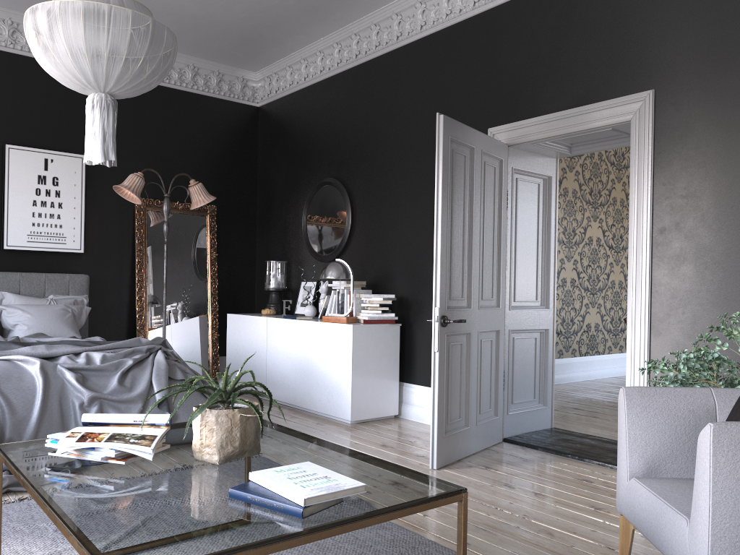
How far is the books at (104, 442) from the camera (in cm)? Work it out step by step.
Edge pixels: (46, 439), (161, 444)
Real size ~ 42.1 cm
Size in the image = sqrt((161 - 46)**2 + (444 - 439)**2) = 115 px
Focal length ~ 640 px
Distance = focal length * real size / size in the image = 640 * 42.1 / 115 = 234.3 cm
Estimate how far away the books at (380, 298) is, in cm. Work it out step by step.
Edge pixels: (361, 299), (395, 298)
Real size ~ 31.2 cm
Size in the image = sqrt((395 - 361)**2 + (299 - 298)**2) = 34 px
Distance = focal length * real size / size in the image = 640 * 31.2 / 34 = 587.3 cm
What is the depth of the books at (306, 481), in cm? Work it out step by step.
Edge pixels: (249, 473), (365, 491)
Real size ~ 35.2 cm
Size in the image = sqrt((365 - 249)**2 + (491 - 473)**2) = 117 px
Distance = focal length * real size / size in the image = 640 * 35.2 / 117 = 192.5 cm
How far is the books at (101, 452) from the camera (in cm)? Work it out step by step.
Edge pixels: (50, 453), (164, 450)
Real size ~ 41.4 cm
Size in the image = sqrt((164 - 50)**2 + (453 - 450)**2) = 114 px
Distance = focal length * real size / size in the image = 640 * 41.4 / 114 = 232.4 cm
